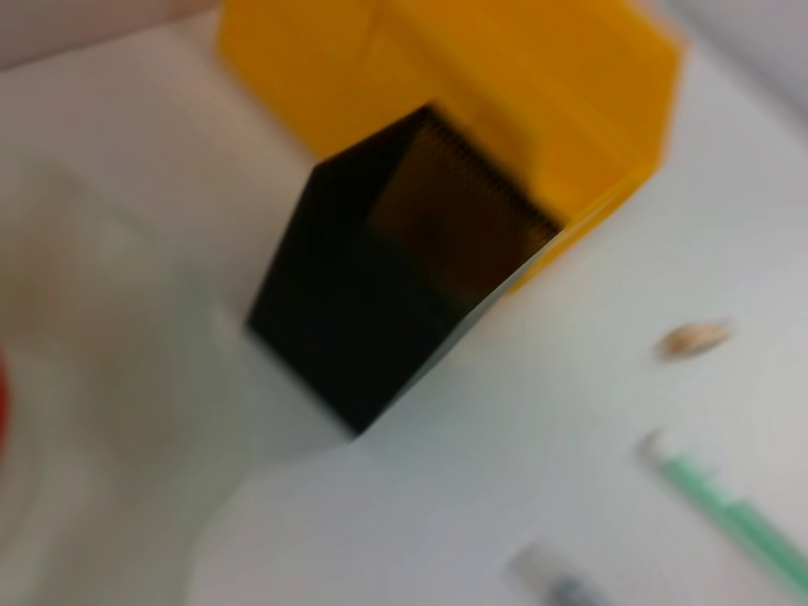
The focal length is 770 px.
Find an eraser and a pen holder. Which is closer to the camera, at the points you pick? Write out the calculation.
Eraser: pixel (693, 338), depth ≈ 41.7 cm
Pen holder: pixel (380, 317), depth ≈ 28.1 cm
Comparison: 28.1 < 41.7
Answer: pen holder
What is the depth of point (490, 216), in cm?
28.2
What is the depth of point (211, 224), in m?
0.361
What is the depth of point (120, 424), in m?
0.294
